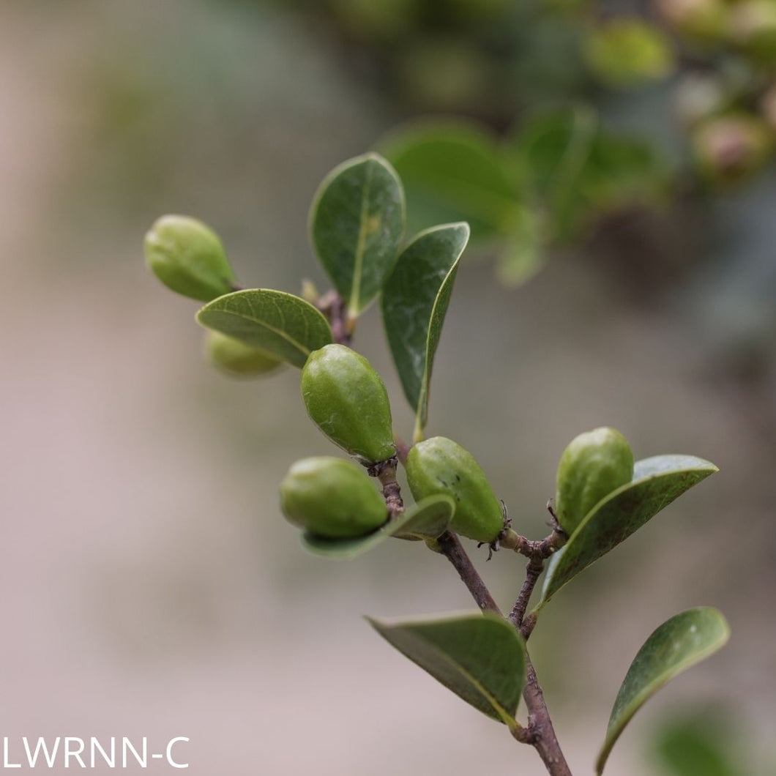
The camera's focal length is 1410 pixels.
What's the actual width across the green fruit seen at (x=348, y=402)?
0.4 inches
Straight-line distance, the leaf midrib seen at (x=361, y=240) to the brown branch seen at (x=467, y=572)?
2.6 inches
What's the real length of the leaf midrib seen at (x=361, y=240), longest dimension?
1.0 inches
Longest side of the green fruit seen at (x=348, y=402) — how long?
0.7 inches
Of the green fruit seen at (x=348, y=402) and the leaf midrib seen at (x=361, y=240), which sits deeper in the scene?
the leaf midrib
